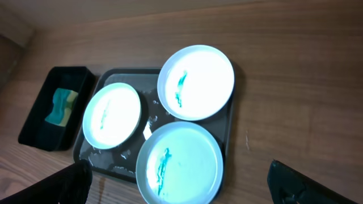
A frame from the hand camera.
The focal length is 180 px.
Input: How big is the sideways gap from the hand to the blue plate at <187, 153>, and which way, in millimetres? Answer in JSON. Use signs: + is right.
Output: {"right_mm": 15}
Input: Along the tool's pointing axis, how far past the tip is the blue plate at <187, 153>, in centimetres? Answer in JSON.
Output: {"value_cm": 24.1}
